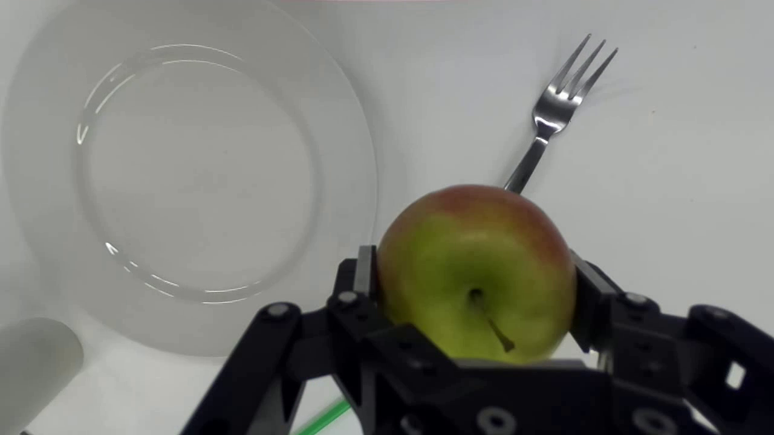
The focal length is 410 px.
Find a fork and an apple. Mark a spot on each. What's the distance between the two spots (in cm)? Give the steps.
Fork: at (560, 100), depth ≈ 26.7 cm
Apple: at (476, 269), depth ≈ 13.1 cm
Gap across the image ≈ 12.5 cm
Depth gap = 26.7 − 13.1 = 13.6 cm
Total distance = √(gap across the image² + depth gap²) = √(12.5² + 13.6²) = 18.5 cm
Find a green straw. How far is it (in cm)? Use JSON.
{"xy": [323, 418], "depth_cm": 33.7}
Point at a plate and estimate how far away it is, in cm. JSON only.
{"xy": [189, 162], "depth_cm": 29.0}
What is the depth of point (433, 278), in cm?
13.2
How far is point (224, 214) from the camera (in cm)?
29.7
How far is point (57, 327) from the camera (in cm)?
32.9
